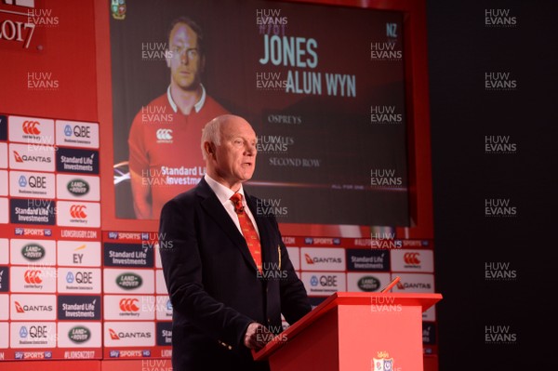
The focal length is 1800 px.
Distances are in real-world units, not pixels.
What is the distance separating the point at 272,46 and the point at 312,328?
284 inches

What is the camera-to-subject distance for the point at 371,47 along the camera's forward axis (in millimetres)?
12695

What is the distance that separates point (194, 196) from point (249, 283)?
0.38 metres

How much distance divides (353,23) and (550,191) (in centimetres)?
182

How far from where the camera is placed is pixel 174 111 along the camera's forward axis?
37.3 ft

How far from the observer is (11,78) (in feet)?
34.0

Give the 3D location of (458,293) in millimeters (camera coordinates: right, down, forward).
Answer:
(1249, 753, 12523)

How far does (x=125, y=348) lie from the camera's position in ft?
34.4

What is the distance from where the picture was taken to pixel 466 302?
492 inches

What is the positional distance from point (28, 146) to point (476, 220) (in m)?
3.74

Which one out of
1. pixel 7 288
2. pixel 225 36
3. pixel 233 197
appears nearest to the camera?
pixel 233 197

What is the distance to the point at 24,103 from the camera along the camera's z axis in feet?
34.0

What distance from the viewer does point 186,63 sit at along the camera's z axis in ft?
38.1

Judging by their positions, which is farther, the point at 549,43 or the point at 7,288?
the point at 549,43

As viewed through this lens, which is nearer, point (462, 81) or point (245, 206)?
point (245, 206)

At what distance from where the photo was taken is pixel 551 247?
41.0 ft

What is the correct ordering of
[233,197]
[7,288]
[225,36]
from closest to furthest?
[233,197] < [7,288] < [225,36]

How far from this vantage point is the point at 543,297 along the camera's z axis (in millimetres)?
12445

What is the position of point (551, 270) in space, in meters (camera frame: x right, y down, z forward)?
(1.90, 0.59, 12.48)

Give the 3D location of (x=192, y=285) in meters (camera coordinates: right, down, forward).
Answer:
(-0.27, 0.32, 5.65)

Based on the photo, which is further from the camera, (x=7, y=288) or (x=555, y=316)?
(x=555, y=316)

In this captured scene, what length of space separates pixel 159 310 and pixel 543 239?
3110mm

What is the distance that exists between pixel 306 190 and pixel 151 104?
1.31 m
